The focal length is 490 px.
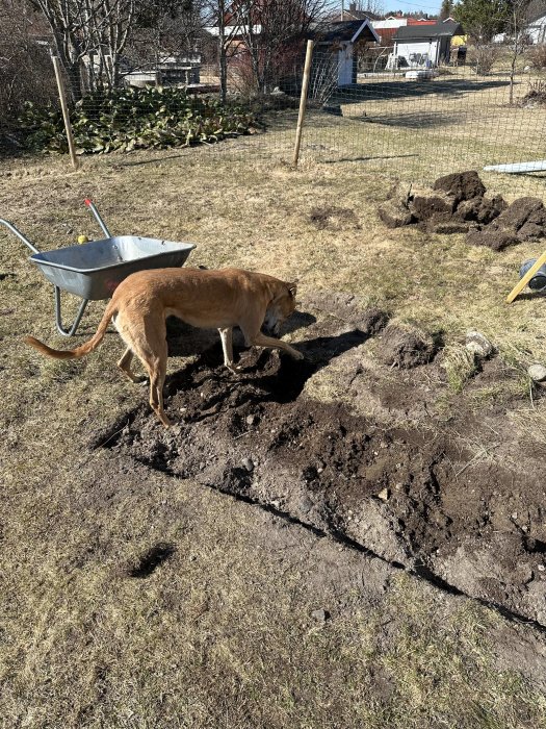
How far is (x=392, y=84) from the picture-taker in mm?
31719

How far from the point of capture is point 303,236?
293 inches

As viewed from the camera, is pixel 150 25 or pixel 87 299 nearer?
pixel 87 299

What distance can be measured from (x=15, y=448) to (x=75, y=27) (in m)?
15.9

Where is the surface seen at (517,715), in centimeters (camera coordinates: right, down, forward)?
(106, 152, 211)

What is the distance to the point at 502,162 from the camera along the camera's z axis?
11273 millimetres

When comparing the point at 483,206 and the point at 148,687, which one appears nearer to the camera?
the point at 148,687

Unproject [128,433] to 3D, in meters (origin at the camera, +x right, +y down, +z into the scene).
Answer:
(-1.14, 0.55, 3.85)

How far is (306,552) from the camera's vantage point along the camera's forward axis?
2.82 m

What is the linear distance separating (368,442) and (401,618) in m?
1.44

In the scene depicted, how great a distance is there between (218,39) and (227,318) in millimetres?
20575

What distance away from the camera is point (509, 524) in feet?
10.0

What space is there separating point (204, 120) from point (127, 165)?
12.8 feet

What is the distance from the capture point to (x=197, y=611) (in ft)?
8.38

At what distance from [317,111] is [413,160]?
9.41m

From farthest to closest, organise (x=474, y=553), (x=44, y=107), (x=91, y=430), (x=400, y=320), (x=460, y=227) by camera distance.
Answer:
(x=44, y=107) > (x=460, y=227) > (x=400, y=320) > (x=91, y=430) > (x=474, y=553)

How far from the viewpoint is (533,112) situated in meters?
20.1

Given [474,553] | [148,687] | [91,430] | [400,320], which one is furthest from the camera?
[400,320]

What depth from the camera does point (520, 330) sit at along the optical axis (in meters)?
4.86

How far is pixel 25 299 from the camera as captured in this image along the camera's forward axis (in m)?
5.91

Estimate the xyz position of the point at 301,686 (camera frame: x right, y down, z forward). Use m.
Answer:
(0.13, 1.48, 2.24)

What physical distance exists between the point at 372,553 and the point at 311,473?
2.56 ft

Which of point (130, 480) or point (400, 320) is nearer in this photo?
point (130, 480)
